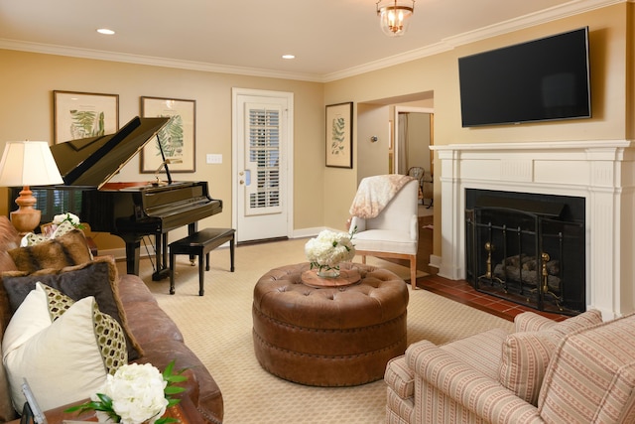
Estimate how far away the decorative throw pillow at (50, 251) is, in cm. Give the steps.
Opposite edges: (15, 266), (88, 243)
Actual span ~ 35.5 cm
Span in the image = sqrt((88 - 15)**2 + (266 - 243)**2) = 77 px
Focal length ~ 470 px
Distance = focal length * actual span / span in the image = 470 * 35.5 / 77 = 216.7 cm
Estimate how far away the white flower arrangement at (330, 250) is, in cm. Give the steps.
Opposite edges: (304, 250), (355, 250)
Actual span ~ 32.0 cm
Span in the image = 355 - 304 = 51 px
Distance = focal length * actual span / span in the image = 470 * 32.0 / 51 = 294.9 cm
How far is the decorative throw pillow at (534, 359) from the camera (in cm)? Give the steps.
Opposite edges: (593, 309), (521, 398)
Actual span ~ 35.3 cm
Span in the image = sqrt((593 - 521)**2 + (398 - 309)**2) = 114 px
Distance = focal length * actual span / span in the image = 470 * 35.3 / 114 = 145.5 cm
